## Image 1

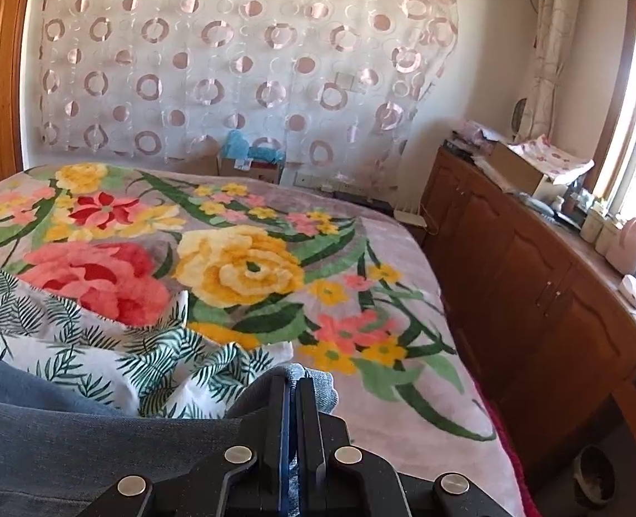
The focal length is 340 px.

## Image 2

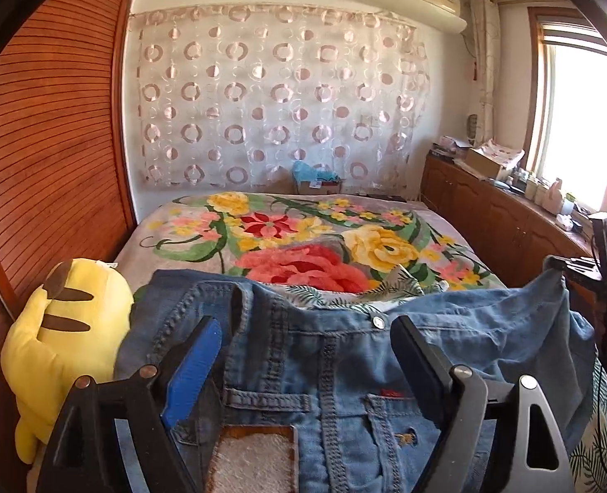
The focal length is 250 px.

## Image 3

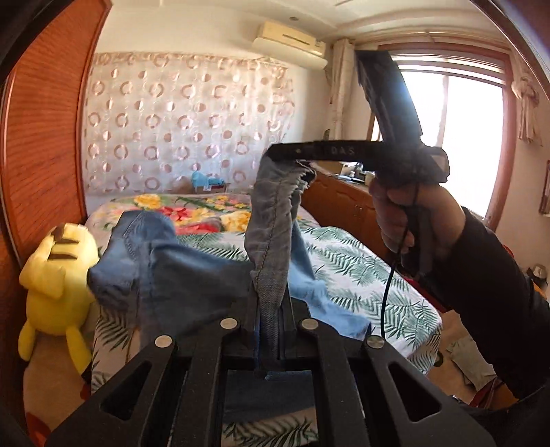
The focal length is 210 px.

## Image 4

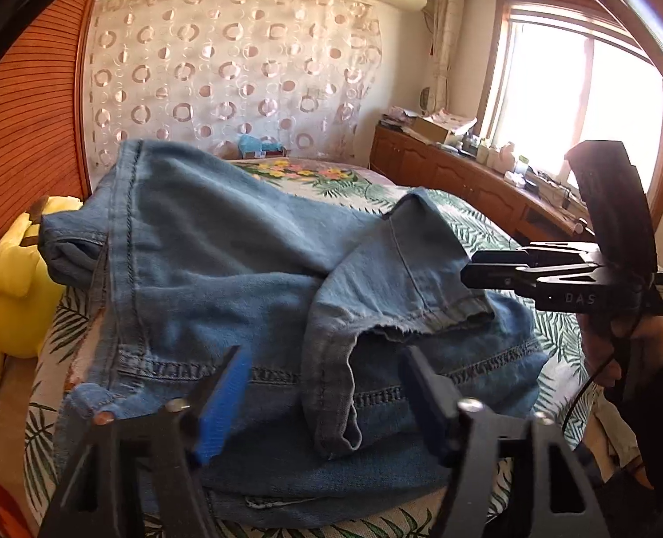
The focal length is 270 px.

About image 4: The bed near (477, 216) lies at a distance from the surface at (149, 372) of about 0.6 metres.
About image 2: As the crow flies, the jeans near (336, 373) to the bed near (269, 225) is 0.8 metres.
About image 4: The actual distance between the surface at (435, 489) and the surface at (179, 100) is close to 2.2 metres.
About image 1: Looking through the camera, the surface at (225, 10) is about 1.4 metres away.
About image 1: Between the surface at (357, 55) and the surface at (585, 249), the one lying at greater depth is the surface at (357, 55).
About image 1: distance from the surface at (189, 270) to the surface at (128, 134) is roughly 1.4 metres
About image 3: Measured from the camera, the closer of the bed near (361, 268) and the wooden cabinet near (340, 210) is the bed.
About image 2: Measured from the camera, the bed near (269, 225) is 1.0 metres away.
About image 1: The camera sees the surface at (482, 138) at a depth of 1.5 metres.
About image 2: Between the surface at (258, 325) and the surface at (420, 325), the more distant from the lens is the surface at (420, 325).
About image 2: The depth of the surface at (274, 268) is 0.8 metres.
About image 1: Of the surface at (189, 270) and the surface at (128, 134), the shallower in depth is the surface at (189, 270).
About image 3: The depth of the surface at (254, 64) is 1.7 metres.
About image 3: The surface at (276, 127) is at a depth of 2.1 metres.
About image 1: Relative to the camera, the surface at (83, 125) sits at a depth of 1.5 metres.
